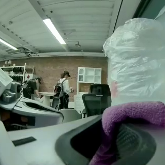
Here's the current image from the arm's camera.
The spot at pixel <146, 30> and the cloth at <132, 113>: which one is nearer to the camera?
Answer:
The cloth at <132, 113>
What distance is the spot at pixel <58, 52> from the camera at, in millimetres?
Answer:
Roughly 3502 millimetres
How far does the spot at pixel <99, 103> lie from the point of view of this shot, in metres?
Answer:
Roughly 1.134 metres
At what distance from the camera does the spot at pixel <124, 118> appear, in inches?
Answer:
Roughly 2.7 inches
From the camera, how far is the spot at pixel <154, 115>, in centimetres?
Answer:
Roughly 5.2 centimetres
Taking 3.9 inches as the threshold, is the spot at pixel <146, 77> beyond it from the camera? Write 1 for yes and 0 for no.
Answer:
1
